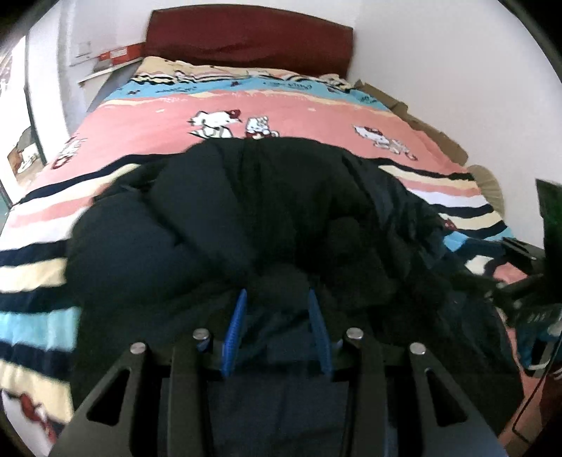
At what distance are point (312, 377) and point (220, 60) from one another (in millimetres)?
1572

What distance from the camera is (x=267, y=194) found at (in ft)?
0.59

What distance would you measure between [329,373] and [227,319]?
47 millimetres

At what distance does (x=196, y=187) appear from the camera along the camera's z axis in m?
0.18

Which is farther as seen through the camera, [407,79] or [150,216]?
[407,79]

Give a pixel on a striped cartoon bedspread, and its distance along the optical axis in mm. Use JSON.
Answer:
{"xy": [299, 116], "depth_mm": 633}

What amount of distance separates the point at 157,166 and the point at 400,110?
126.1cm

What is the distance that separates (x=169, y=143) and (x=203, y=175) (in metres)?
0.28

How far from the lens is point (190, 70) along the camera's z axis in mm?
921

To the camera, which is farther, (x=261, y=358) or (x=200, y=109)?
(x=200, y=109)

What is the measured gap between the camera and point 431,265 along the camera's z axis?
0.25 meters

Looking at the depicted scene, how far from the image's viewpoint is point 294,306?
14.0 cm

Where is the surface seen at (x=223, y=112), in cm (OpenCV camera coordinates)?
(-16.2, -36.5, 54.4)

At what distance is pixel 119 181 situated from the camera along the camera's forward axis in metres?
0.22

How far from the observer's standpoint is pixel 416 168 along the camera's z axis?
566 mm

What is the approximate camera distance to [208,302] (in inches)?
5.49

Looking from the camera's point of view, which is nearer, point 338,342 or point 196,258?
point 338,342

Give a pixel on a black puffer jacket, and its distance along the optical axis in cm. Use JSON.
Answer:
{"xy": [267, 211], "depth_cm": 17.3}

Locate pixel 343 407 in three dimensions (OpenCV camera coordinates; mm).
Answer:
(50, 131, 122)
